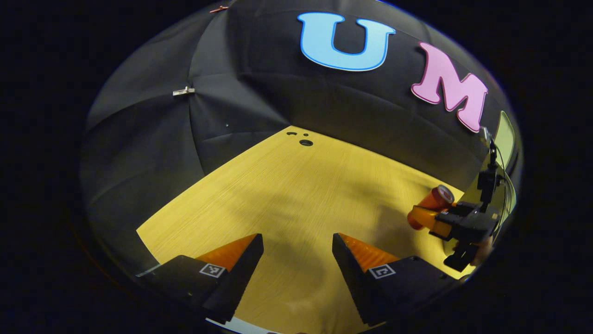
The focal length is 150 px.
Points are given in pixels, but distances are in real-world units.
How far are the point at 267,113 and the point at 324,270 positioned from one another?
0.651 meters

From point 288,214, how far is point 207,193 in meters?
0.196

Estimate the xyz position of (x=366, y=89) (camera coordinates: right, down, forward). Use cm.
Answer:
(23.1, -31.1, 38.7)

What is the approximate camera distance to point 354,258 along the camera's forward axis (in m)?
0.094

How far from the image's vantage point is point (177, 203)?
0.813 ft

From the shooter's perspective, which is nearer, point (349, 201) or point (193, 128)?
point (349, 201)

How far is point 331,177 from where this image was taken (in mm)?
421

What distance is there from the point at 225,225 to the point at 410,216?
40.1 cm

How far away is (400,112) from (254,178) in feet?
1.756

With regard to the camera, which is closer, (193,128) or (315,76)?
(315,76)

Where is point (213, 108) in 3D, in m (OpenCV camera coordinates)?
(-0.355, -0.303, 0.510)

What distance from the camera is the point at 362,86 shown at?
1.267 ft

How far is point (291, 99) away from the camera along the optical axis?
0.526 meters

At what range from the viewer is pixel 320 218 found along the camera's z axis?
0.979 ft

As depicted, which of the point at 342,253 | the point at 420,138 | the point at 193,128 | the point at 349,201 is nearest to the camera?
the point at 342,253

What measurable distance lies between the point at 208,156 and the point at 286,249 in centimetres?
59.9

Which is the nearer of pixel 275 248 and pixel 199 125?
pixel 275 248

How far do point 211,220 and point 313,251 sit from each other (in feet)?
0.682

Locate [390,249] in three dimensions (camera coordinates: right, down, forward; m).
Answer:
(0.204, 0.194, 0.234)

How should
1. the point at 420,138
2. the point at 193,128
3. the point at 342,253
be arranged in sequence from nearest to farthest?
1. the point at 342,253
2. the point at 420,138
3. the point at 193,128

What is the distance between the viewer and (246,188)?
337mm

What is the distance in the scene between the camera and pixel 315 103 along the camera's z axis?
50.8cm

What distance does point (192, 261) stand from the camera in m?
0.067
